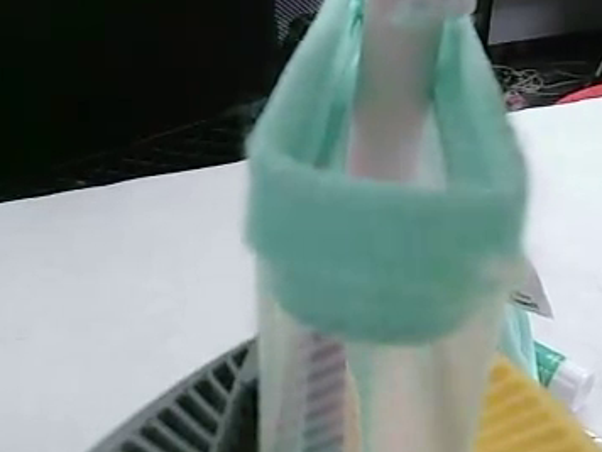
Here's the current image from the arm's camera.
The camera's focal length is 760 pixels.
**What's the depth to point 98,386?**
Depth: 0.364 m.

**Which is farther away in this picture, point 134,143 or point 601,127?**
That would be point 134,143.

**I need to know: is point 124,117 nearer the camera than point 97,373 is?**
no

